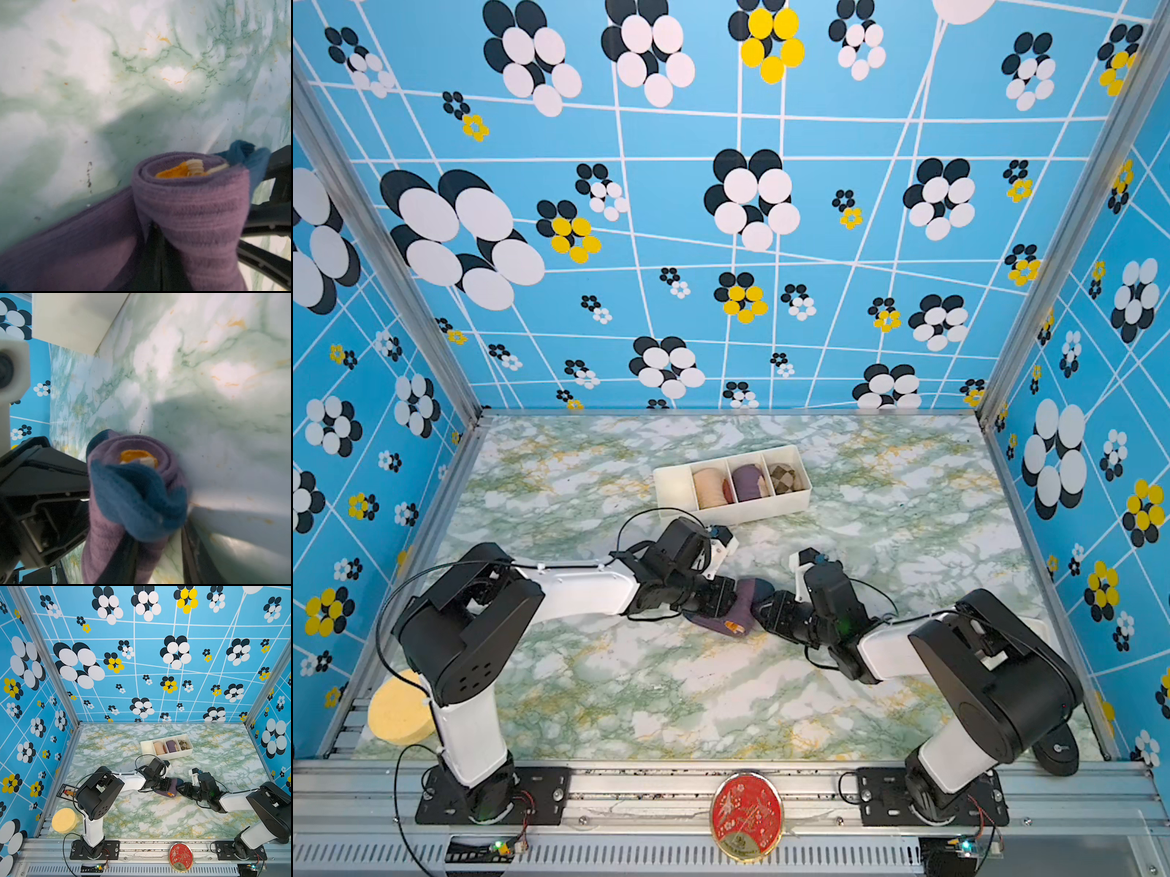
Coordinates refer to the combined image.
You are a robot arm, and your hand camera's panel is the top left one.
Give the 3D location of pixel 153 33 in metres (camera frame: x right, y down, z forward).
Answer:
(0.005, -0.067, 0.099)

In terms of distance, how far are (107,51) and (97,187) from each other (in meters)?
0.07

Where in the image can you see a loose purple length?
[67,246]

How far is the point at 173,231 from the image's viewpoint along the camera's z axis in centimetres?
6.6

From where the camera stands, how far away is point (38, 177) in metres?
0.08

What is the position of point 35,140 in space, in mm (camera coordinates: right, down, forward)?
(-47, -2, 75)

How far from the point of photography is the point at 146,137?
0.332ft

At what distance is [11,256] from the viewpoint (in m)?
0.07

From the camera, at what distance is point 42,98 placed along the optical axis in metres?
0.07

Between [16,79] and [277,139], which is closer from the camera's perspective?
[16,79]

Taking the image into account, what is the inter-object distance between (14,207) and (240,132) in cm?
16.6

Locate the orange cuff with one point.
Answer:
[178, 172]

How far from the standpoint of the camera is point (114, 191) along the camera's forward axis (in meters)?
0.09

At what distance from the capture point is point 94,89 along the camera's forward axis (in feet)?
0.28

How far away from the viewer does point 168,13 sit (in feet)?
0.34

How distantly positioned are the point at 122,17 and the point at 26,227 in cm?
10.8

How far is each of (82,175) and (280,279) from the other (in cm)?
11.7

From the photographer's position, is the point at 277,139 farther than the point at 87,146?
Yes
